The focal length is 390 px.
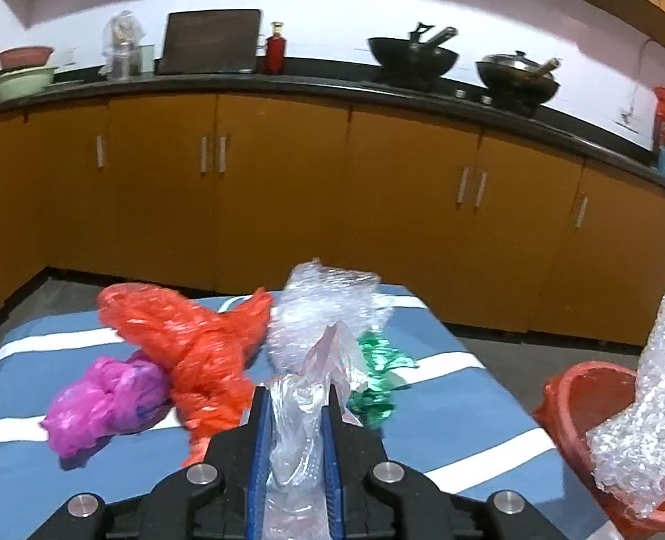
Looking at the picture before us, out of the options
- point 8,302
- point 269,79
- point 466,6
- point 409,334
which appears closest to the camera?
point 409,334

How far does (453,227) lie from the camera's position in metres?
1.165

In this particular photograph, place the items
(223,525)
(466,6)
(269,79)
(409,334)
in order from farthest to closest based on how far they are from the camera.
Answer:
(466,6), (269,79), (409,334), (223,525)

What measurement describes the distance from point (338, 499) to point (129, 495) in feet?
0.842

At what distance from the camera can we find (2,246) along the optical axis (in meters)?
1.019

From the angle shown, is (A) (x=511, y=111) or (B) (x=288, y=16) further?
(B) (x=288, y=16)

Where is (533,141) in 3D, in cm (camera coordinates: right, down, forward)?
(60.8, -39.2, 102.6)

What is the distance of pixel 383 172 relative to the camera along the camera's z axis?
3.618 feet

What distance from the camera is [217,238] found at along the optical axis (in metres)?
1.215

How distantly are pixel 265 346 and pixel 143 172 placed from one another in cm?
96.0

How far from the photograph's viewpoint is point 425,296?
128.3 centimetres

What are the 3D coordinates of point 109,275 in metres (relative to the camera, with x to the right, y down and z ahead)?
(-0.887, 0.010, 1.386)

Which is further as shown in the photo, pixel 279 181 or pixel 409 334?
pixel 279 181

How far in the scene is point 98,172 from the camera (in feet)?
3.659

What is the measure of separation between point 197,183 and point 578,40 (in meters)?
1.760

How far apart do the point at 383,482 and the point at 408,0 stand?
1.735 m

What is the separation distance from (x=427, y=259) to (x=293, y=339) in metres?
0.911

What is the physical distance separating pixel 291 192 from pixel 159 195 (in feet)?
1.401

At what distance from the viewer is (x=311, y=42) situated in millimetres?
1419

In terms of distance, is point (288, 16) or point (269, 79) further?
point (288, 16)

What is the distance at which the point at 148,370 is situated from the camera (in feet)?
0.932

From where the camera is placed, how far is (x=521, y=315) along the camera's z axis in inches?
51.16

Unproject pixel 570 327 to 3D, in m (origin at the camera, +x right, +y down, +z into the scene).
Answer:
(0.929, 0.201, 1.310)
